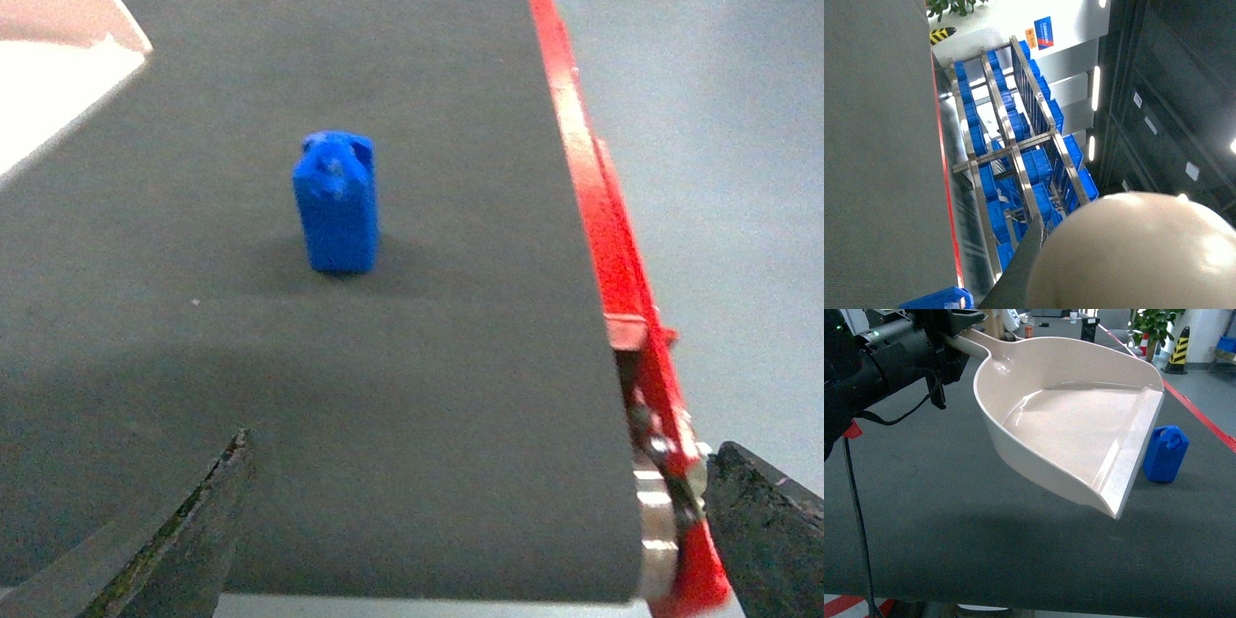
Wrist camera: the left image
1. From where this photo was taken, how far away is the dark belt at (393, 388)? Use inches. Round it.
14 inches
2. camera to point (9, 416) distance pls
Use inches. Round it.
13 inches
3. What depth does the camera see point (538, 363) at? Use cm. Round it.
36 centimetres
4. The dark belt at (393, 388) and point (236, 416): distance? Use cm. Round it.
10 centimetres
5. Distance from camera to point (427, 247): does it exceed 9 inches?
Yes
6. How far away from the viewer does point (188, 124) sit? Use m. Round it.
0.53 metres
